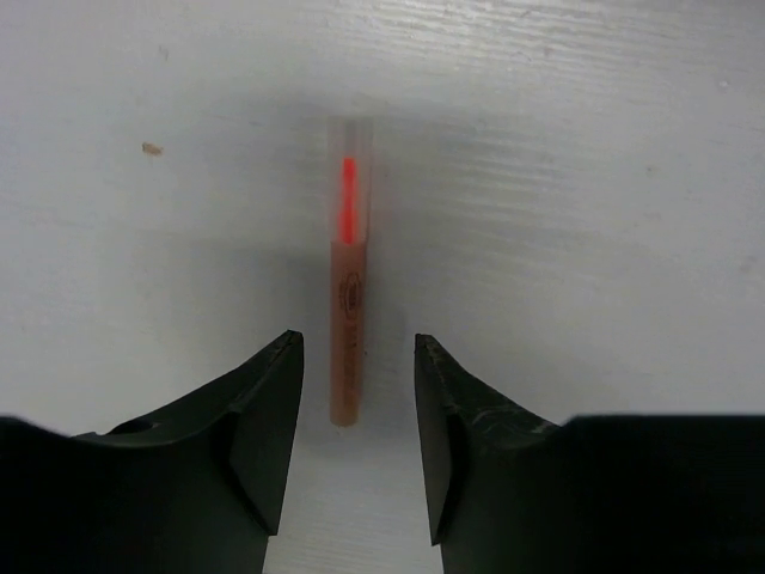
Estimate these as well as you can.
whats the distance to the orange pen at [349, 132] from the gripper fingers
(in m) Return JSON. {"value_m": 0.067}
